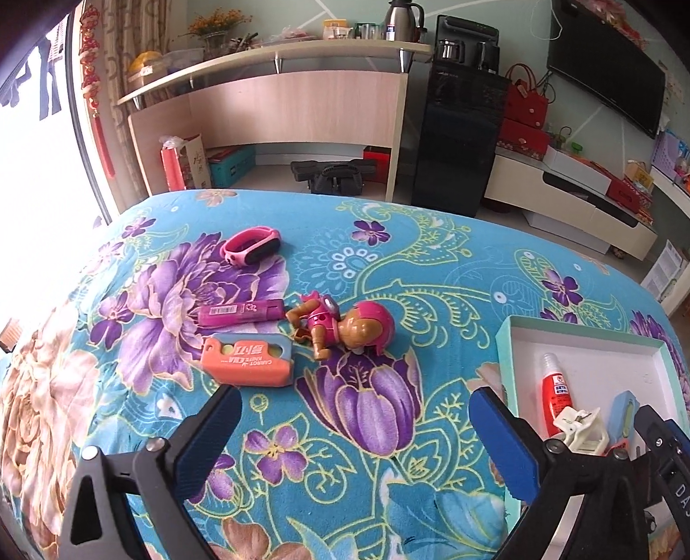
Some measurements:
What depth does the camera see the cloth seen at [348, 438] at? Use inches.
Around 6.2 in.

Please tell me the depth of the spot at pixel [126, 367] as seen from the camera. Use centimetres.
Around 18.2 cm.

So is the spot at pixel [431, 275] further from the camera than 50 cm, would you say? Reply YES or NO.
NO.

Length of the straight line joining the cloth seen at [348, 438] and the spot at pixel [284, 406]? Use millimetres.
Around 51 mm.

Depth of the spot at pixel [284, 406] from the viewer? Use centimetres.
Around 17.5 cm.

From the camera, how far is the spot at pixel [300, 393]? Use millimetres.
Around 183 mm.

